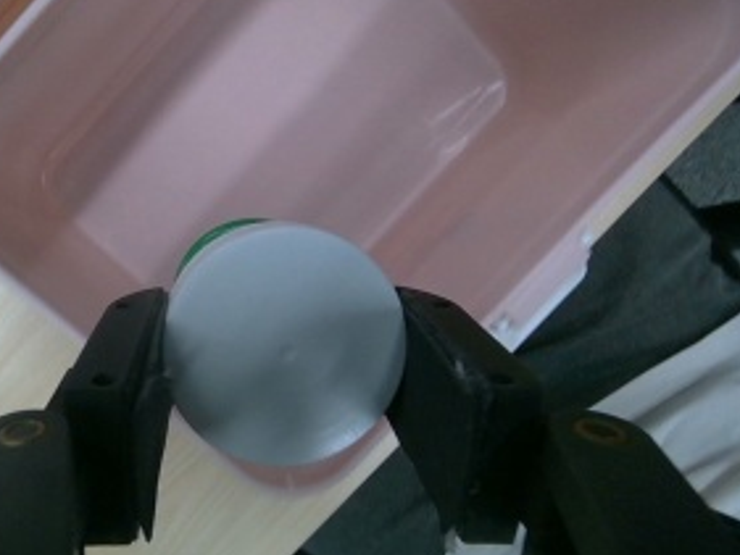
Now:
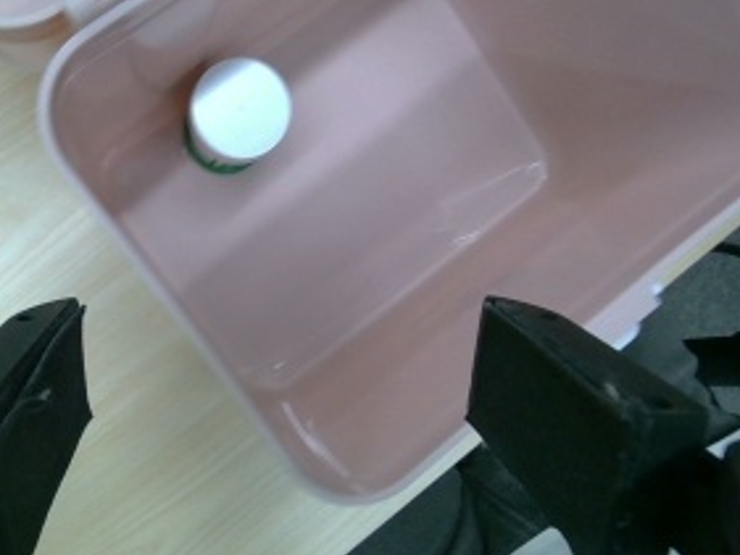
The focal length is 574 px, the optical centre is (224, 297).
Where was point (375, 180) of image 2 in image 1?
[324, 132]
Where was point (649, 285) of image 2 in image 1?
[582, 234]
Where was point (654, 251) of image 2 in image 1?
[590, 193]
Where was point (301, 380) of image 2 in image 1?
hidden
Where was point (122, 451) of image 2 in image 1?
hidden
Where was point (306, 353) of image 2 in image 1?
hidden
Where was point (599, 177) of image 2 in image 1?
[558, 90]
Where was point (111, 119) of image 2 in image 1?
[39, 132]
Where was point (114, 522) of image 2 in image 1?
hidden
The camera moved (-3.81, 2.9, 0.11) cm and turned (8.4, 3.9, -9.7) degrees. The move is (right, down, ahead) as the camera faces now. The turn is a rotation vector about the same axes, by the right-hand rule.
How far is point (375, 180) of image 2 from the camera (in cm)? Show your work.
Same point in image 1: (324, 132)
Lens distortion: small
Corrected for the turn = (324, 132) rotated by (-8.4, -3.9, 9.7) degrees = (300, 236)
Disparity in x = 300 - 375 = -75 px
Pixels from centre = 300 - 224 = 76 px
Depth = (focal length * move right - pixels from centre * move ahead) / disparity = (574 * (-3.81) - 76 * 0.11) / (-75) = (-2186.94 - 8.36) / (-75) = -2195.3 / (-75) = 29.3 cm
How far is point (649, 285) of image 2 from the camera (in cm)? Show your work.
Same point in image 1: (582, 234)
Lens distortion: small
Corrected for the turn = (582, 234) rotated by (-8.4, -3.9, 9.7) degrees = (529, 375)
Disparity in x = 529 - 649 = -120 px
Pixels from centre = 529 - 224 = 305 px
Depth = (focal length * move right - pixels from centre * move ahead) / disparity = (574 * (-3.81) - 305 * 0.11) / (-120) = (-2186.94 - 33.55) / (-120) = -2220.49 / (-120) = 18.5 cm
